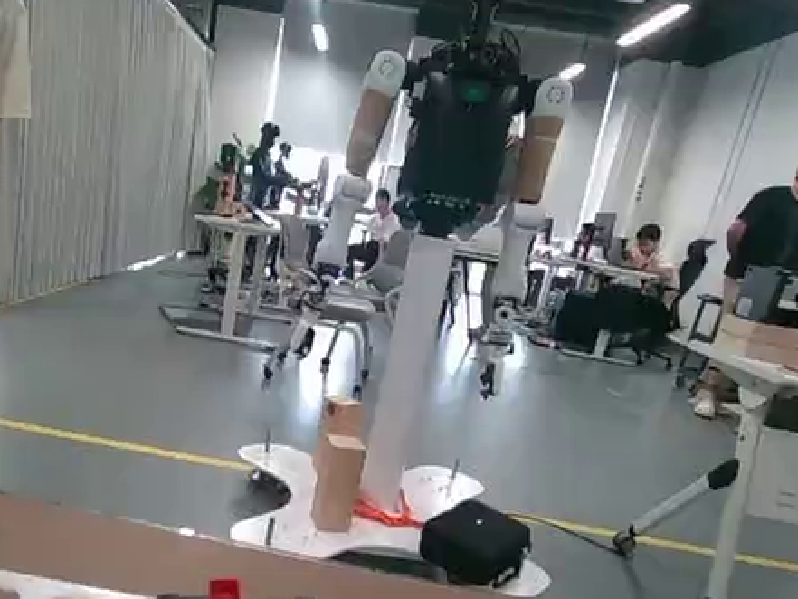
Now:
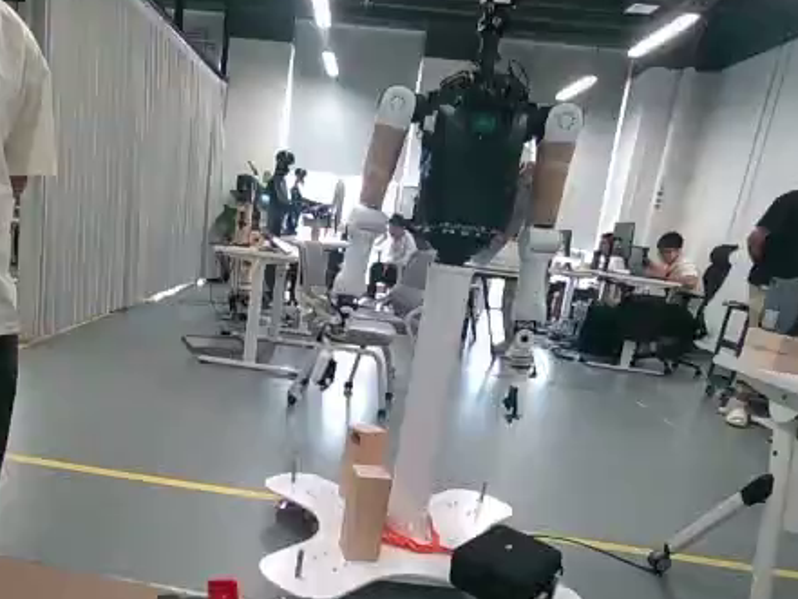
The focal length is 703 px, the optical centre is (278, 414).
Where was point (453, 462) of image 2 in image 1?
[425, 442]
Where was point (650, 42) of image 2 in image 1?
[639, 32]
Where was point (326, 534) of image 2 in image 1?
[298, 504]
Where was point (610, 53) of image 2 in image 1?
[599, 42]
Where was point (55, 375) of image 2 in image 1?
[27, 339]
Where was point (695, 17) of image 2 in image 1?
[686, 8]
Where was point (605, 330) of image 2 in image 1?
[581, 319]
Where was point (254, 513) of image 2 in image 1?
[226, 482]
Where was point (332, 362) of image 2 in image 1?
[310, 331]
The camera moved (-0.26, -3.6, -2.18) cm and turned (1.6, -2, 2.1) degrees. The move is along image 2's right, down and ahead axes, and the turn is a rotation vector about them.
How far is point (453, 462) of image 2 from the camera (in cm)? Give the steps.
Match in image 1: (425, 442)
Lens distortion: small
Corrected for the turn = (425, 442) rotated by (-1.6, 2, -2.1) degrees = (452, 456)
Parallax in y = 456 − 462 = -6 px, too small to triangulate
Estimated depth ≈ 320.0 cm
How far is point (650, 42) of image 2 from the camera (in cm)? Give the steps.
Match in image 1: (639, 32)
Lens distortion: small
Corrected for the turn = (639, 32) rotated by (-1.6, 2, -2.1) degrees = (651, 37)
Parallax in y = 37 − 42 = -5 px, too small to triangulate
Estimated depth ≈ 618.9 cm
